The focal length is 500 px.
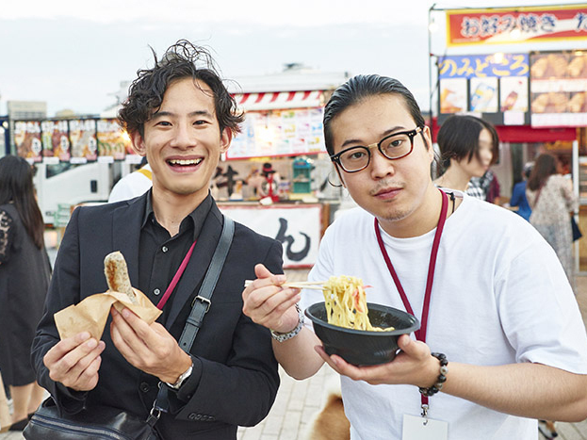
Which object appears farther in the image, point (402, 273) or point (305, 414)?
point (305, 414)

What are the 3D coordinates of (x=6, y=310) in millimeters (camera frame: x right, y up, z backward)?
(-2547, -801, -4402)

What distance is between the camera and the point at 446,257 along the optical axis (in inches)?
68.0

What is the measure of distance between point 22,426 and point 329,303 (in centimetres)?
402

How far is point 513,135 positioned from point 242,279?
9186 millimetres

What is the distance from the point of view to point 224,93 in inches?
81.3

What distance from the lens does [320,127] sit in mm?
10821

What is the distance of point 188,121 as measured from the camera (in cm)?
192

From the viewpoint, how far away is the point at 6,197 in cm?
436

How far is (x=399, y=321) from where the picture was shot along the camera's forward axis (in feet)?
5.15

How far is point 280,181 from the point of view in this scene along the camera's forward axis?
12.4 metres

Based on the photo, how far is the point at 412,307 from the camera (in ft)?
5.81

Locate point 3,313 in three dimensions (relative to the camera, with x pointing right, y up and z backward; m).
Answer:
(-2.57, -0.83, -4.41)

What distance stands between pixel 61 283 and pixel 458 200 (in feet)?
4.93

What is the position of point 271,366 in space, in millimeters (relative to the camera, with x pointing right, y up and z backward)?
(-83, -563, -1928)

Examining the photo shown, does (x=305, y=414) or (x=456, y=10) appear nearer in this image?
(x=305, y=414)

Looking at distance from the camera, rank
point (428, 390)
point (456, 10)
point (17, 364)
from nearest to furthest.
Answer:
point (428, 390)
point (17, 364)
point (456, 10)

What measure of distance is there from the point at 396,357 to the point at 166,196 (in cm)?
109

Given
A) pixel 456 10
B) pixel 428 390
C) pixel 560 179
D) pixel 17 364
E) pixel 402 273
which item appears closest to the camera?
pixel 428 390

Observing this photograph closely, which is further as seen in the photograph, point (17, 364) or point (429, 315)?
point (17, 364)

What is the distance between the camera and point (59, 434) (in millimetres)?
1623

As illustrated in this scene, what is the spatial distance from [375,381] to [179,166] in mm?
1066

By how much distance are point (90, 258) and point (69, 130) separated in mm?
11245
